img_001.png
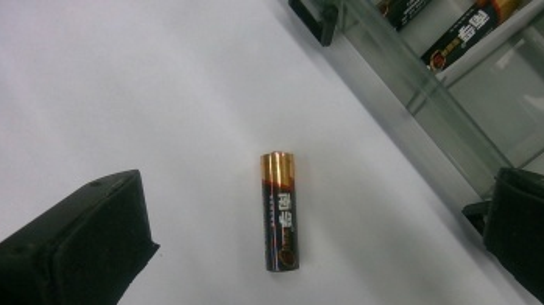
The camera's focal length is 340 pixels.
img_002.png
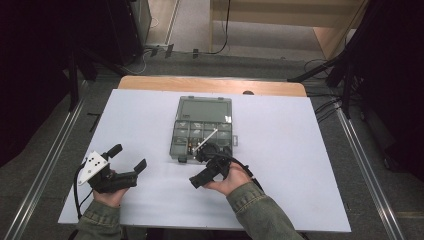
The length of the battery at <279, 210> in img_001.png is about 5.0 cm.
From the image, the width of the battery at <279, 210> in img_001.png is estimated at 1.3 cm.
